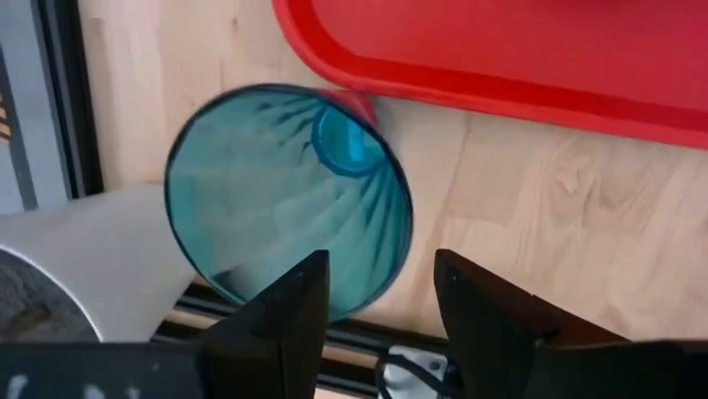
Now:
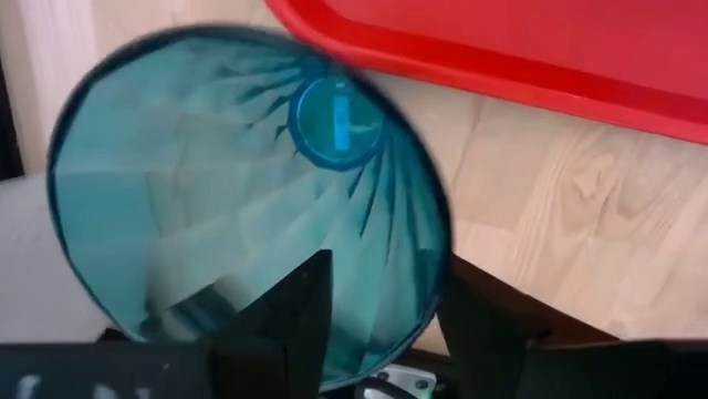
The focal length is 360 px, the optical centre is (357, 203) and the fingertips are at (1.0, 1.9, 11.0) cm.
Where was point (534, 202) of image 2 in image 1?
[524, 199]
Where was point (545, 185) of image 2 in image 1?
[533, 183]
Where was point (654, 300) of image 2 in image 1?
[644, 285]
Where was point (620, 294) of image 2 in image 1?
[610, 280]
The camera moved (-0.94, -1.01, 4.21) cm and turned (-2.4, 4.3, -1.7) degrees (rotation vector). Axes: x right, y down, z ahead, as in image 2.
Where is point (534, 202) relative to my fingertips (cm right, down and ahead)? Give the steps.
In image 1: (524, 199)
Lens distortion: small
Without the rotation = (524, 199) rotated by (2.4, -4.3, 1.7) degrees = (493, 189)
Shift in x = 493 − 534 = -41 px
Pixels from centre = 493 − 357 = 136 px
Depth = (focal length × move right − pixels from centre × move ahead) / shift = (360 × (-0.94) − 136 × 4.21) / (-41) = (-338.4 − 572.56) / (-41) = -910.96 / (-41) = 22.2 cm
Right of the camera ≈ 11.1 cm
Down from the camera ≈ 0.0 cm
From the fingertips = (right, down, depth) − fingertips = (11.1, 0.0, 22.2) − (1.0, 1.9, 11.0) = (10.1, -1.9, 11.2) cm
Is that point where the fingertips would close? no
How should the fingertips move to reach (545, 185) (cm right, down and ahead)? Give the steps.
In image 1: (533, 183)
Lens distortion: small
Without the rotation = (533, 183) rotated by (2.4, -4.3, 1.7) degrees = (502, 173)
Shift in x = 502 − 545 = -43 px
Pixels from centre = 502 − 357 = 145 px
Depth = (focal length × move right − pixels from centre × move ahead) / shift = (360 × (-0.94) − 145 × 4.21) / (-43) = (-338.4 − 610.45) / (-43) = -948.85 / (-43) = 22.1 cm
Right of the camera = (x − centre x) × depth / focal length = (545 − 357) × 22.1 / 360 = 11.5 cm
Down from the camera = (y − centre y) × depth / focal length = (185 − 203) × 22.1 / 360 = -1.1 cm
From the fingertips = (right, down, depth) − fingertips = (11.5, -1.1, 22.1) − (1.0, 1.9, 11.0) = (10.5, -3.0, 11.1) cm
Is that point where the fingertips would close? no
